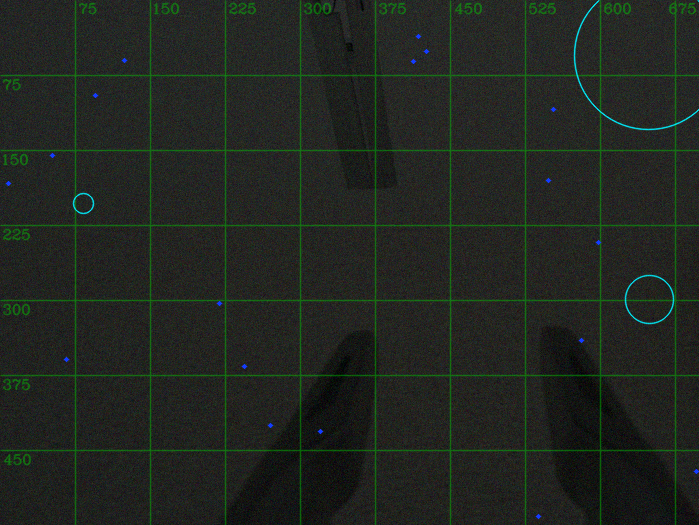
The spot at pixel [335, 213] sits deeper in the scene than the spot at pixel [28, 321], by 2.8 in.
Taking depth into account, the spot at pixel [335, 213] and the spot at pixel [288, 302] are 5.2 in apart.
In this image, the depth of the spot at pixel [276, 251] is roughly 15.3 in.
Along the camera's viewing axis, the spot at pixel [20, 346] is 13.6 in out.
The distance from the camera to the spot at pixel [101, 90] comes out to 31.6 in.
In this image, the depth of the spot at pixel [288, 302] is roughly 12.9 in.
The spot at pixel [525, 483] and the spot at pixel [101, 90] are 31.2 in apart.
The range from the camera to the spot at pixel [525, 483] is 7.8 in.
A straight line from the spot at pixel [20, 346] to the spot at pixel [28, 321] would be 1.0 in long.
